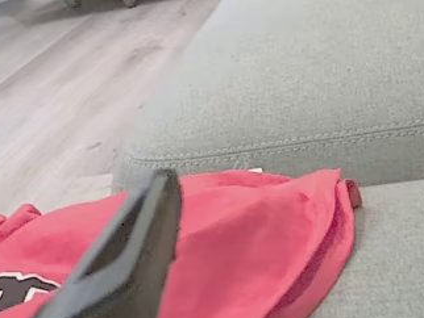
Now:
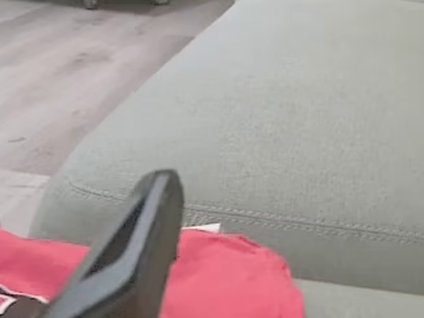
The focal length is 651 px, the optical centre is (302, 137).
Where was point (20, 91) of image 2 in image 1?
[86, 100]
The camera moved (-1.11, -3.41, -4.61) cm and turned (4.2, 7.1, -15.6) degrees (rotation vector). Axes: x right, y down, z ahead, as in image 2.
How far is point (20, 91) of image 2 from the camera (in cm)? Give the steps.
In image 1: (86, 100)
Lens distortion: small
Corrected for the turn = (86, 100) rotated by (-4.2, -7.1, 15.6) degrees = (7, 76)
Shift in y = 76 − 91 = -15 px
Pixels from centre = 76 − 137 = -61 px
Depth = (focal length × move down − pixels from centre × move ahead) ÷ shift = (651 × (-3.41) − (-61) × (-4.61)) ÷ (-15) = (-2219.91 − 281.21) ÷ (-15) = -2501.12 ÷ (-15) = 166.7 cm
